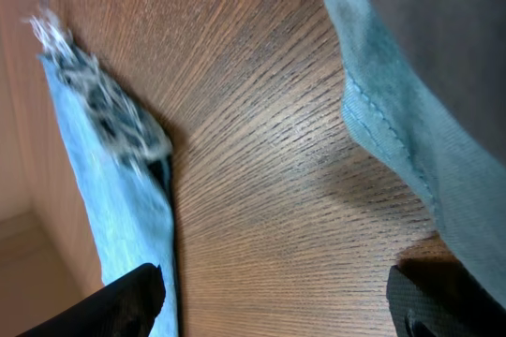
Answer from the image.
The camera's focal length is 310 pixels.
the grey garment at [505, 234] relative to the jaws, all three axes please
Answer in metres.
0.050 meters right, 0.031 meters up and 0.018 meters back, gripper frame.

